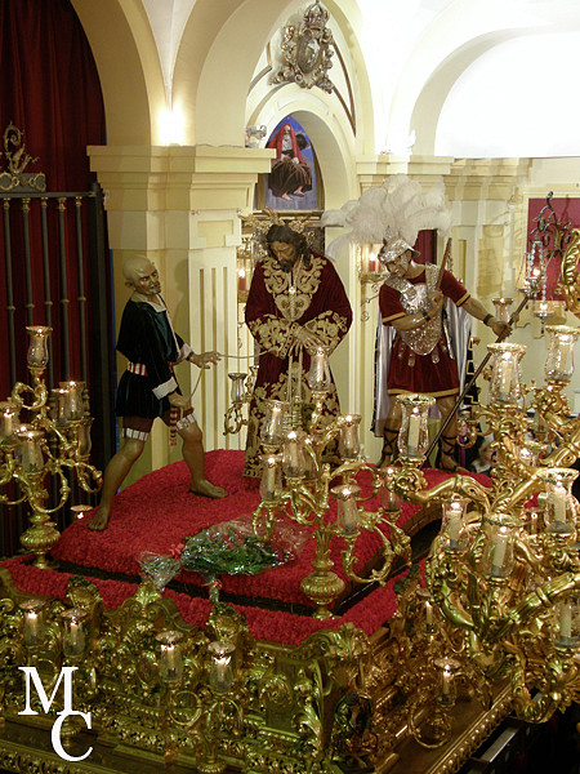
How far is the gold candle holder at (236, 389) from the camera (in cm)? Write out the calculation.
Endpoints: (237, 372), (237, 404)
True size ≈ 20.5 cm
Size in the image = 404 - 372 = 32 px
Focal length ≈ 1100 px
Depth = focal length · true size / size in the image = 1100 · 20.5 / 32 = 704.7 cm
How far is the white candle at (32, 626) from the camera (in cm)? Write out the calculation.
Endpoints: (32, 610), (32, 643)
True size ≈ 15.1 cm
Size in the image = 643 - 610 = 33 px
Depth = focal length · true size / size in the image = 1100 · 15.1 / 33 = 503.3 cm
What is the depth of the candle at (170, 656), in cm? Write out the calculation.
Endpoints: (170, 645), (170, 670)
True size ≈ 10.9 cm
Size in the image = 670 - 645 = 25 px
Depth = focal length · true size / size in the image = 1100 · 10.9 / 25 = 479.6 cm
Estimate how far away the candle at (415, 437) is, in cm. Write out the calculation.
Endpoints: (415, 414), (412, 456)
True size ≈ 14.8 cm
Size in the image = √((415 - 412)² + (456 - 414)²) = 42 px
Depth = focal length · true size / size in the image = 1100 · 14.8 / 42 = 387.6 cm
